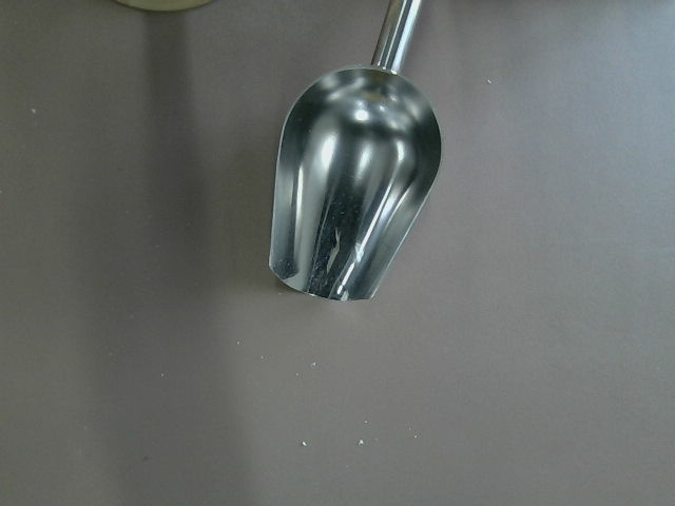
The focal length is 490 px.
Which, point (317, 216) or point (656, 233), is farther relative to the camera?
point (656, 233)

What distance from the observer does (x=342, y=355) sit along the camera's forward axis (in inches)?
13.13

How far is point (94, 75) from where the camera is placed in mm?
314

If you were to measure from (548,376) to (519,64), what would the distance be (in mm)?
218

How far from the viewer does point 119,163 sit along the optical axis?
0.32 m

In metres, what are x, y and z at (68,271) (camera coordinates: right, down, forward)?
(-0.177, 0.013, 0.318)

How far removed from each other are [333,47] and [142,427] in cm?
28.4

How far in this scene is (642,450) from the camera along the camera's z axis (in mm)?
352

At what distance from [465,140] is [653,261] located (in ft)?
0.53

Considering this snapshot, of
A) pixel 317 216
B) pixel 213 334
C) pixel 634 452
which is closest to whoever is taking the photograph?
pixel 317 216

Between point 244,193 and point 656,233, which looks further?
point 656,233

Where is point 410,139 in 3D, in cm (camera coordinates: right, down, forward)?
(4.4, -6.8, 29.5)

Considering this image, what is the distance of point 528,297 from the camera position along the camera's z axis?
1.119ft

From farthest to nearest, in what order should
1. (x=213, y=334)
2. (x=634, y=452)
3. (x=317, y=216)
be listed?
(x=634, y=452) > (x=213, y=334) > (x=317, y=216)

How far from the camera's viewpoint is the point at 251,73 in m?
0.32

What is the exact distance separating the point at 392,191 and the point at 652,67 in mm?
210

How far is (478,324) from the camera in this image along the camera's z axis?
1.113 ft

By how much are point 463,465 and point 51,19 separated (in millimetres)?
405

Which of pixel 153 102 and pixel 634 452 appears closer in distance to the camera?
pixel 153 102

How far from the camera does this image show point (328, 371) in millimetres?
333

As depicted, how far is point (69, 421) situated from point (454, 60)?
13.89 inches

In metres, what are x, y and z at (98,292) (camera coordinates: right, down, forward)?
(-0.158, 0.027, 0.320)

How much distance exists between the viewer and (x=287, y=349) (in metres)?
0.33
